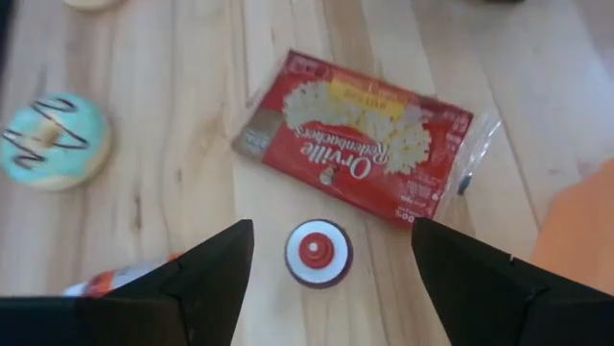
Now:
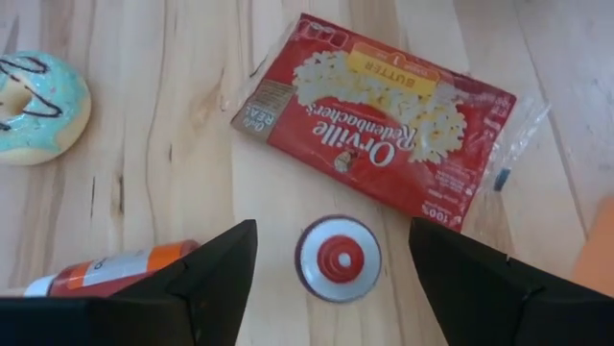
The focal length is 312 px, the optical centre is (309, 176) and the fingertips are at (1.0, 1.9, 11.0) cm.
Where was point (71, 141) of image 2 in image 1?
[95, 168]
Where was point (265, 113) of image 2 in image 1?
[260, 138]
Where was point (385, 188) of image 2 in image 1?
[364, 197]
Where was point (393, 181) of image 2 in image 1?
[371, 190]
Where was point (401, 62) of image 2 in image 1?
[375, 89]
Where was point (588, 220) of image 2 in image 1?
[541, 216]
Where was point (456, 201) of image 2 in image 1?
[424, 205]
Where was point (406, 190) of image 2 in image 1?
[382, 198]
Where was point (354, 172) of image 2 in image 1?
[337, 184]
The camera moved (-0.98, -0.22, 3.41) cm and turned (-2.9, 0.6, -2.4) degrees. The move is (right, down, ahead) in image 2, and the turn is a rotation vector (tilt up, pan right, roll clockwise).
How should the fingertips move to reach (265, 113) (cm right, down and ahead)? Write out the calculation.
Same point in image 1: (260, 138)
Lens distortion: small
With the camera's turn undone = (260, 138) rotated by (2.9, -0.6, 2.4) degrees = (258, 120)
Parallax in x = 258 - 265 = -7 px, too small to triangulate
Depth by eye ≈ 20.8 cm
Right of the camera = (x - centre x) * depth / focal length = (265 - 309) * 20.8 / 312 = -2.9 cm
Down from the camera = (y - centre y) * depth / focal length = (113 - 176) * 20.8 / 312 = -4.2 cm
Offset = (right, down, depth) - fingertips = (-2.9, -4.2, 20.8) - (1.0, 1.9, 11.0) = (-3.9, -6.1, 9.8) cm
Would the fingertips close on that exact spot? no
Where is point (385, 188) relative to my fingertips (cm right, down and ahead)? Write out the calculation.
Same point in image 1: (364, 197)
Lens distortion: small
With the camera's turn undone = (364, 197) rotated by (2.9, -0.6, 2.4) degrees = (360, 183)
Parallax in x = 360 - 385 = -25 px
Pixels from centre = 360 - 309 = 51 px
Depth = (focal length * move right - pixels from centre * move ahead) / parallax = (312 * (-0.98) - 51 * 3.41) / (-25) = (-305.76 - 173.91) / (-25) = -479.67 / (-25) = 19.2 cm
Right of the camera = (x - centre x) * depth / focal length = (385 - 309) * 19.2 / 312 = 4.7 cm
Down from the camera = (y - centre y) * depth / focal length = (188 - 176) * 19.2 / 312 = 0.7 cm
Offset = (right, down, depth) - fingertips = (4.7, 0.7, 19.2) - (1.0, 1.9, 11.0) = (3.7, -1.2, 8.2) cm
Would the fingertips close on that exact spot? no
